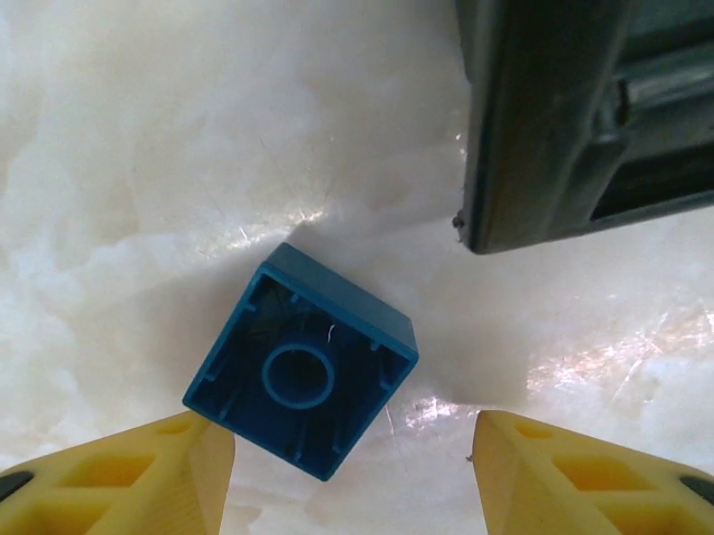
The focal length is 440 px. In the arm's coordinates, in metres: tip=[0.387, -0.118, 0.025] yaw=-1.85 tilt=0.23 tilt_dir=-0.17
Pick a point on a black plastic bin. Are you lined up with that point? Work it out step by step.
Black plastic bin: at (536, 124)
Where the gripper would land: (353, 431)
Offset right in the picture ≈ 0.017 m
Offset up in the picture ≈ 0.059 m
Picture right, in the arm's axes = (cos(yaw), sin(yaw)) = (cos(-1.85), sin(-1.85)) = (-0.276, -0.961)
Picture up, in the arm's axes = (-sin(yaw), cos(yaw)) = (0.961, -0.276)
Move = offset right × picture right + offset up × picture up = 0.017 × (-0.276, -0.961) + 0.059 × (0.961, -0.276) = (0.052, -0.033) m
Target = tip + move = (0.387, -0.118) + (0.052, -0.033) = (0.439, -0.151) m
Distance to move = √(0.052² + (-0.033)²) = 0.062 m
Lined up (within 0.02 m)? 0.062 ≥ 0.02, so no
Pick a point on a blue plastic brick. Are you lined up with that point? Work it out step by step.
Blue plastic brick: at (300, 377)
Where the gripper would land: (353, 431)
Offset right in the picture ≈ -0.010 m
Offset up in the picture ≈ 0.014 m
Picture right, in the arm's axes = (cos(yaw), sin(yaw)) = (cos(-1.85), sin(-1.85)) = (-0.276, -0.961)
Picture up, in the arm's axes = (-sin(yaw), cos(yaw)) = (0.961, -0.276)
Move = offset right × picture right + offset up × picture up = -0.010 × (-0.276, -0.961) + 0.014 × (0.961, -0.276) = (0.016, 0.006) m
Target = tip + move = (0.387, -0.118) + (0.016, 0.006) = (0.403, -0.112) m
Distance to move = √(0.016² + 0.006²) = 0.017 m
Lined up (within 0.02 m)? 0.017 < 0.02, so yes
